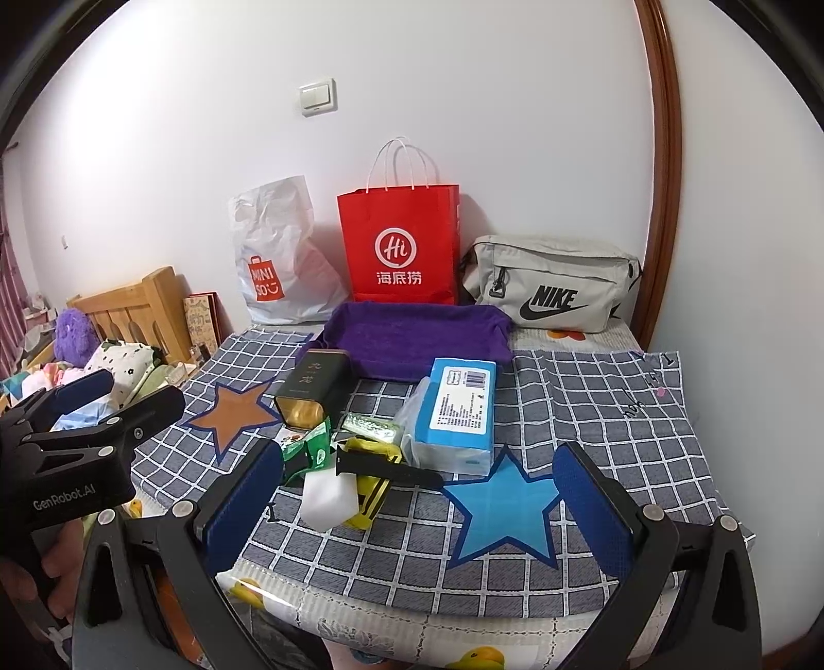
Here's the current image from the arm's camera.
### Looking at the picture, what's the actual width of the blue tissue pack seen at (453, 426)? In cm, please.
It's about 8.7 centimetres across.

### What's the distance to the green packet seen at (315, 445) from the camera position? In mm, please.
Depth: 316 millimetres.

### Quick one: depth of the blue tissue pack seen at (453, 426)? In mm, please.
351 millimetres, roughly.

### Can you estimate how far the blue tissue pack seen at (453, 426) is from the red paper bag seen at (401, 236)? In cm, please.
It comes to 40.1 centimetres.

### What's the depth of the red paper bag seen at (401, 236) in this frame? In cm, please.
59.4 centimetres or so.

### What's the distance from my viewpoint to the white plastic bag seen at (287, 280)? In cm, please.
The white plastic bag seen at (287, 280) sits about 59.6 centimetres away.

